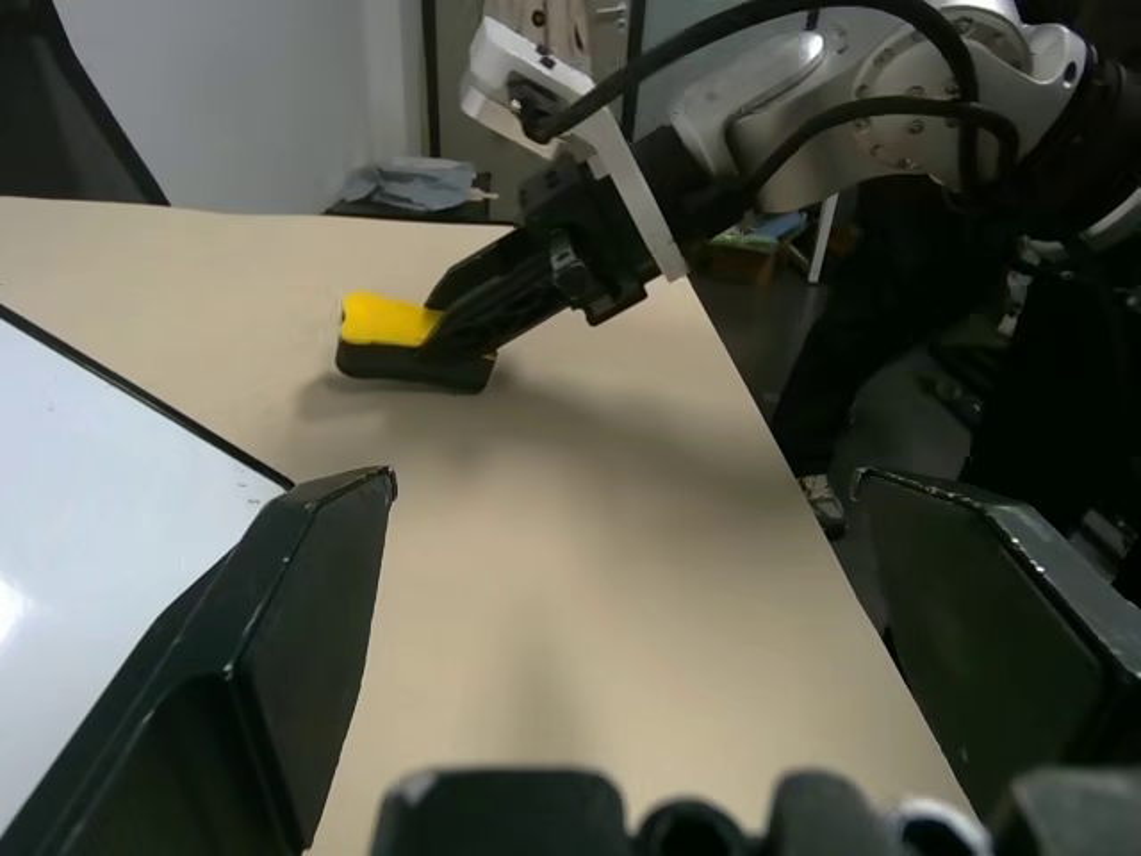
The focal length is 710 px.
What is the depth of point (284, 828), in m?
0.066
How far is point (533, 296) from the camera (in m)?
0.291
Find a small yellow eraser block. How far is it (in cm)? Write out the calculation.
Location: (375, 320)
Edges: (343, 317), (438, 323)
Apparent size = sqrt((438 - 343)^2 + (323 - 317)^2) = 95 px
Physical size: about 4.0 cm
Distance = focal length * physical size / apparent size = 710 * 4.0 / 95 = 29.9 cm
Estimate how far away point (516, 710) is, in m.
0.188
